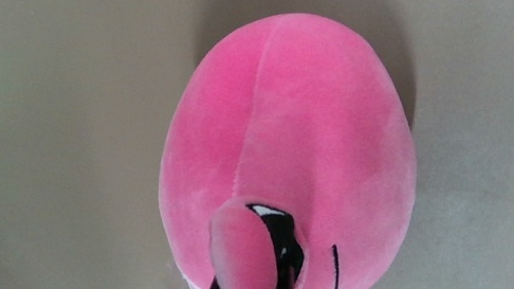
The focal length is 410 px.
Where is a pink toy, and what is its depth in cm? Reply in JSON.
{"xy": [290, 128], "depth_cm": 18.3}
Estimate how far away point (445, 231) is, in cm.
30.2
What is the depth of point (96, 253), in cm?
46.9
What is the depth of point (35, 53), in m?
0.361
